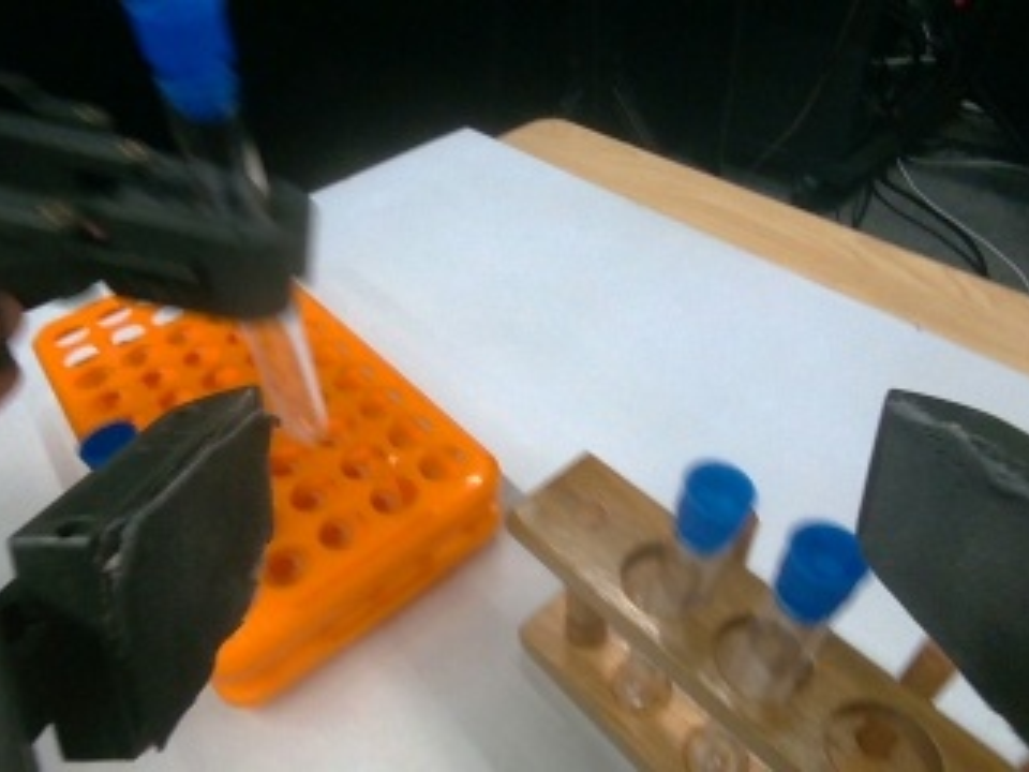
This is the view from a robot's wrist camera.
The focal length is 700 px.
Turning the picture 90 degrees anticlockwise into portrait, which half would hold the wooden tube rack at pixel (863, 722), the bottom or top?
top

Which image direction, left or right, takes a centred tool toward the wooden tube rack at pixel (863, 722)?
right

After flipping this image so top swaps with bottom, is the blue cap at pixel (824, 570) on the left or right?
right

